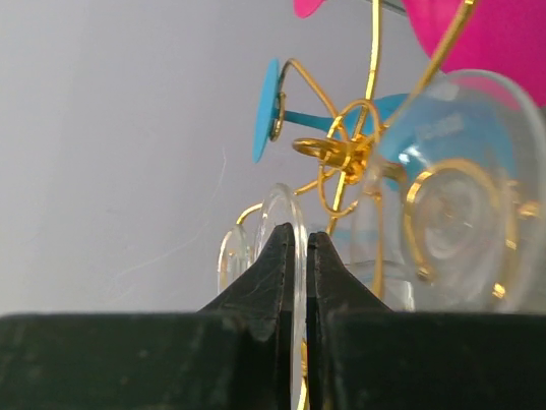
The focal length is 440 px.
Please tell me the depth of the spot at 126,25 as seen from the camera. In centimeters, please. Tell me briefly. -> 52.7 cm.
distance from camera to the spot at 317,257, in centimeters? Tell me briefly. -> Roughly 11.5 cm.
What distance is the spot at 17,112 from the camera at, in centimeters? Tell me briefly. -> Maybe 49.4 cm.
